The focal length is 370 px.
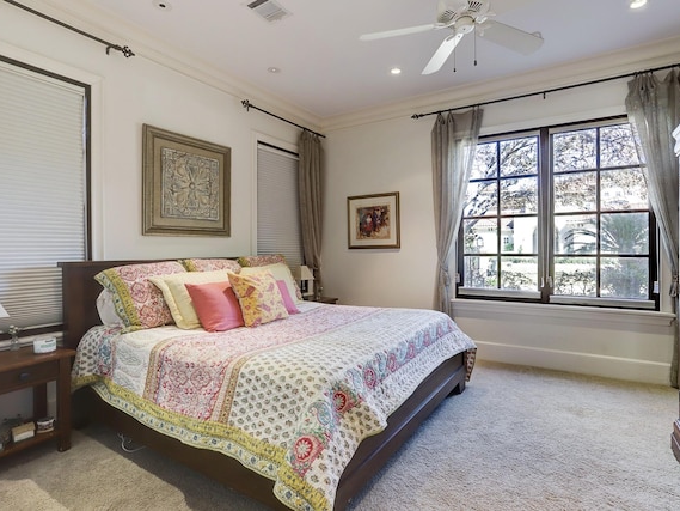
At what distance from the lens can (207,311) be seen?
251 cm

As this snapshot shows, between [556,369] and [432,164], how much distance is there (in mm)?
2466

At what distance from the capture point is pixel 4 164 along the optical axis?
2380 millimetres

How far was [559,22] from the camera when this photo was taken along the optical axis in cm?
275

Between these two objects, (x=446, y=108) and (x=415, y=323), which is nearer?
(x=415, y=323)

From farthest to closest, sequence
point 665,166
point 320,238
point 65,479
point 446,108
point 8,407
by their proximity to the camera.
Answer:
point 320,238 → point 446,108 → point 665,166 → point 8,407 → point 65,479

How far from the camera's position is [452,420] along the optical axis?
2.57 metres

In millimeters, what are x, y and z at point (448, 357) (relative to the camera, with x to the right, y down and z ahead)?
(806, 752, 2724)

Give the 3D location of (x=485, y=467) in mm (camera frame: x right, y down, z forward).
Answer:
(803, 1164, 2018)

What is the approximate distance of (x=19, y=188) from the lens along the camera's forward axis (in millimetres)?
2439

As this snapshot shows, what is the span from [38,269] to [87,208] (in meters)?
0.52

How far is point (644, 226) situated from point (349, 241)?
3029mm

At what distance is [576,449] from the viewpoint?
7.10 ft

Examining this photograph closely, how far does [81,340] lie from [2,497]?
921mm

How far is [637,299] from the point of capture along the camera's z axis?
3.26 m

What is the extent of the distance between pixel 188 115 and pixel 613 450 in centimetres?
406

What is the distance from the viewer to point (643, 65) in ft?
10.3

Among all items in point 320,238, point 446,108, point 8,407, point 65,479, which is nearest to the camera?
point 65,479

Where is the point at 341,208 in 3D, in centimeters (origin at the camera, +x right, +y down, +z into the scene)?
(2, -61, 485)

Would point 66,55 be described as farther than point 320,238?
No

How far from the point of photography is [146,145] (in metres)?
3.07

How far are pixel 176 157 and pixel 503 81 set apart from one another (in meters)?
3.25

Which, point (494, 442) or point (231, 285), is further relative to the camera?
point (231, 285)
